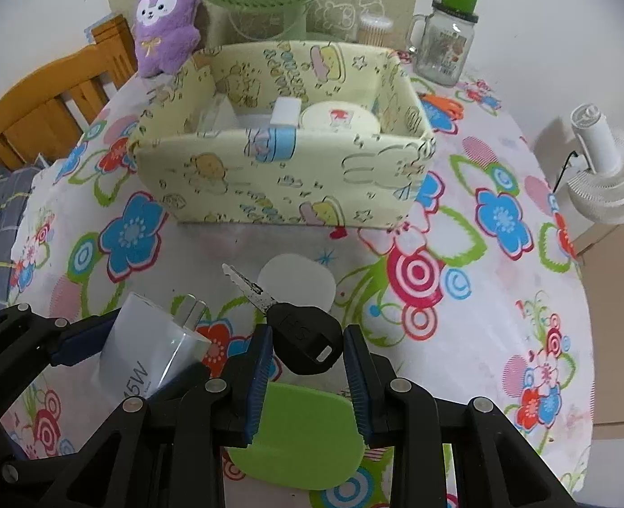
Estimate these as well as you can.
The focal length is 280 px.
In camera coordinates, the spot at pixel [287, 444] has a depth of 15 centimeters.
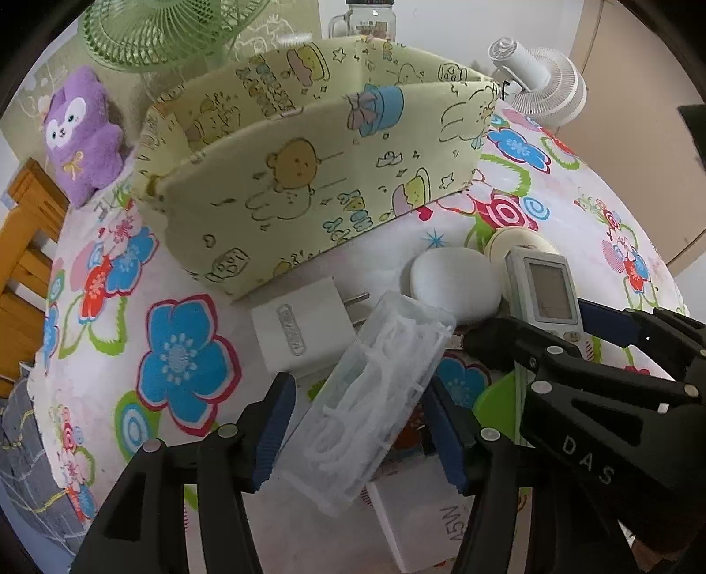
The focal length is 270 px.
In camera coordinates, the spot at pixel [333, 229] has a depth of 15 centimeters.
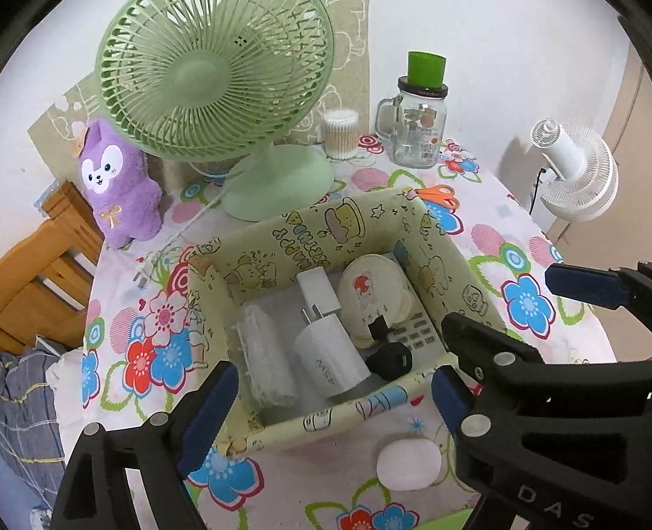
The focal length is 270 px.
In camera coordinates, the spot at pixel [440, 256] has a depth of 19 centimeters.
